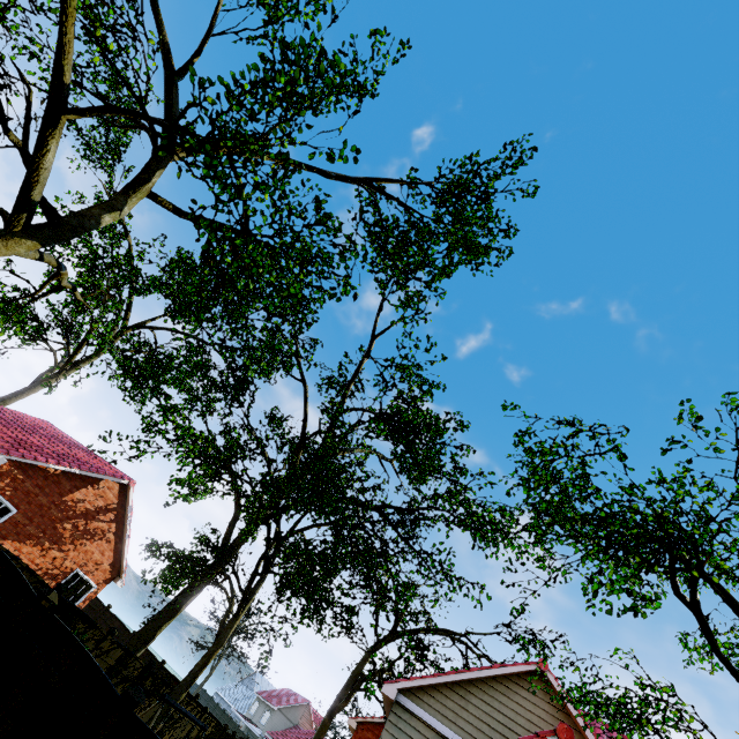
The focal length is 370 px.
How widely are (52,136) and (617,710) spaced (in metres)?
14.7

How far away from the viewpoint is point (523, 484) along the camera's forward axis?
7473 mm

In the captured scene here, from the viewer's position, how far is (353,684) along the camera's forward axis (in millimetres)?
23578

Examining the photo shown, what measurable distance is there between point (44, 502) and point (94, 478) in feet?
6.80

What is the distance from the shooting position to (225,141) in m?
5.28

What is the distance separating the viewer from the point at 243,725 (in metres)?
54.6

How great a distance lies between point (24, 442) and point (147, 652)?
52.9 ft

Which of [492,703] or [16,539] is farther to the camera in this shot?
[16,539]

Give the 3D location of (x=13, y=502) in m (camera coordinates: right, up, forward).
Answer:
(-15.59, -5.84, 16.17)

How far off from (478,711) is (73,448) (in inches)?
904

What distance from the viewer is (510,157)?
8.63m

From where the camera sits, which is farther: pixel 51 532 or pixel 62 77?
pixel 51 532

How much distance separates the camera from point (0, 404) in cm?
3278

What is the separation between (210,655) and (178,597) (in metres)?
5.98

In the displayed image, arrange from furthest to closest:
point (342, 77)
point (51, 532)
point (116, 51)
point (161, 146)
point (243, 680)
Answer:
1. point (243, 680)
2. point (51, 532)
3. point (116, 51)
4. point (342, 77)
5. point (161, 146)

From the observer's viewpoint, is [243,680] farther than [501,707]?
Yes

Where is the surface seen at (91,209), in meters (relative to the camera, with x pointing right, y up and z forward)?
(-4.56, 2.63, 6.07)

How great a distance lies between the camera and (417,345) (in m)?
19.3

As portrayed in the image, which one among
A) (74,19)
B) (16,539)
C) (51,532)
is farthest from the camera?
(51,532)

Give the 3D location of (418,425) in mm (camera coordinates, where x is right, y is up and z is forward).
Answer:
(3188, -3638, 24000)

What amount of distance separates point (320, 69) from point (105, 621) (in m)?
34.7

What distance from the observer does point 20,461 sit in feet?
52.5

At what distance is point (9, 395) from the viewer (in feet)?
109
